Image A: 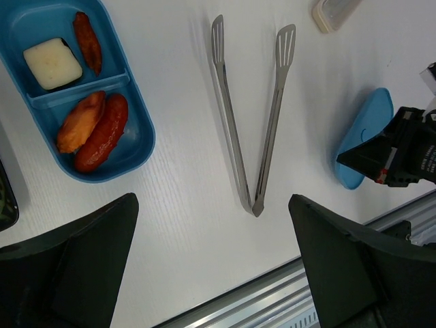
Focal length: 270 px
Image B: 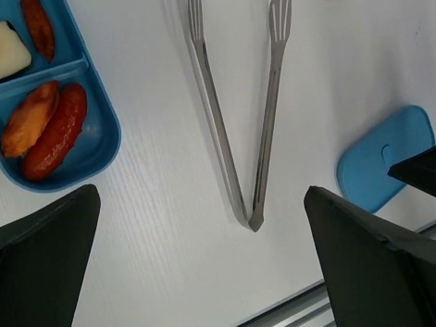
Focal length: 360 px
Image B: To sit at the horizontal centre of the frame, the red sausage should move right.
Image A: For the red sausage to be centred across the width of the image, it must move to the right.
